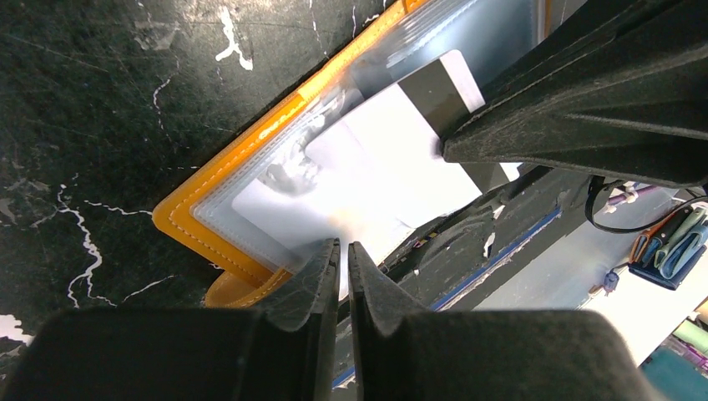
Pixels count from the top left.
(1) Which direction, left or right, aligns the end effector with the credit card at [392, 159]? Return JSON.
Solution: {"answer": "right"}
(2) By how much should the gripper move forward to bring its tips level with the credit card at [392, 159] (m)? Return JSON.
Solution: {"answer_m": 0.015}
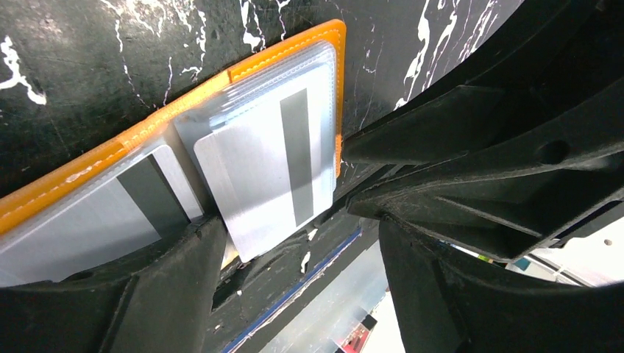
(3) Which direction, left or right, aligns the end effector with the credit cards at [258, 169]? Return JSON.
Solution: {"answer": "left"}
